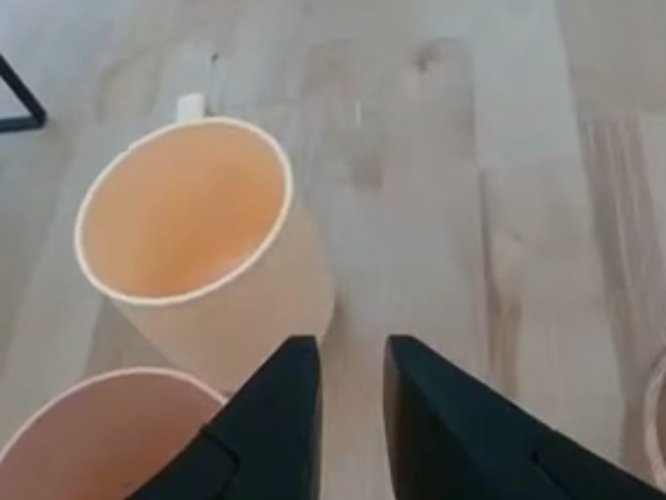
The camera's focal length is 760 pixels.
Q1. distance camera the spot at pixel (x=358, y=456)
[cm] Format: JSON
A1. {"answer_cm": 30.1}

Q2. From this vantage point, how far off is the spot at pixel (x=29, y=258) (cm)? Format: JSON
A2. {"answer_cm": 40.5}

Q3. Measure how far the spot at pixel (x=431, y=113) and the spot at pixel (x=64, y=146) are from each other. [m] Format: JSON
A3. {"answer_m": 0.222}

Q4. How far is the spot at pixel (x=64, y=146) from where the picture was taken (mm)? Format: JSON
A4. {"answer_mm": 451}

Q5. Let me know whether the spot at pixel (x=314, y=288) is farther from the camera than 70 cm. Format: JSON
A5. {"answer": false}

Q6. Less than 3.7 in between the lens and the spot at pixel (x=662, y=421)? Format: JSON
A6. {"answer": false}

